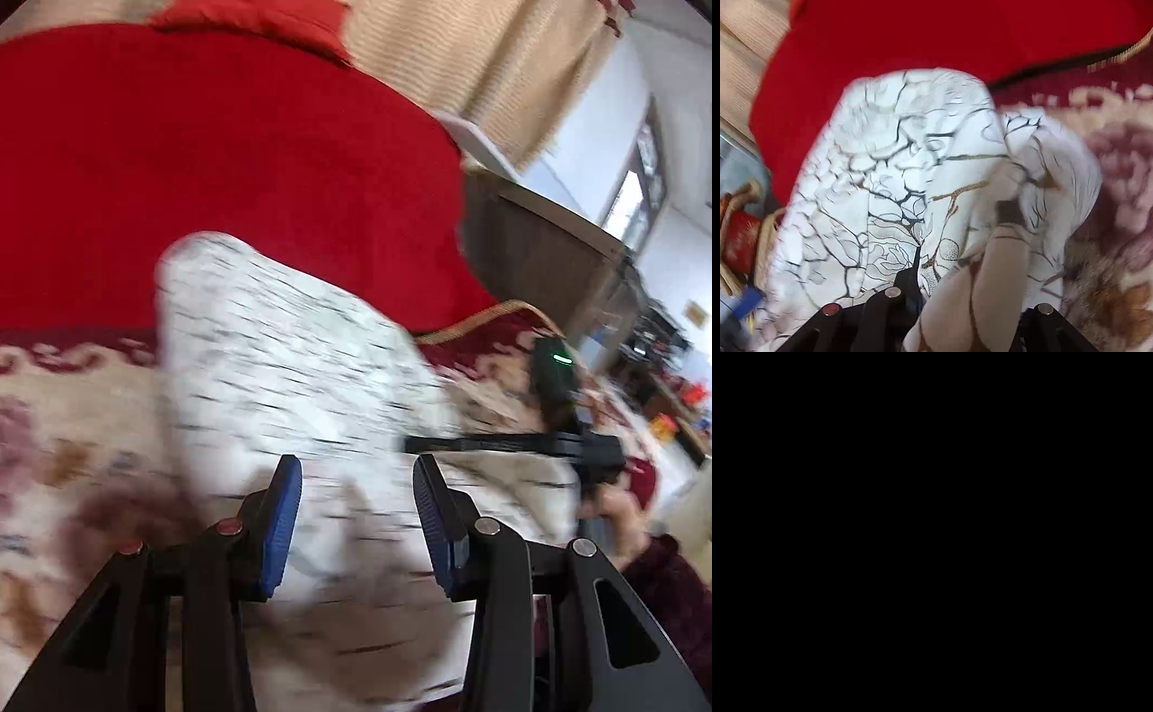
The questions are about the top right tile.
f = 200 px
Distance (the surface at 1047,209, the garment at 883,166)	11.0 centimetres
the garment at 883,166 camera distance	14.2 centimetres
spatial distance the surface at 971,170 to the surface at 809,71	54.7 centimetres
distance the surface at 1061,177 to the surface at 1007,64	23.1 centimetres
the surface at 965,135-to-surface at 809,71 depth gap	29.6 centimetres
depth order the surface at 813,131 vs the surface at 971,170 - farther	the surface at 813,131
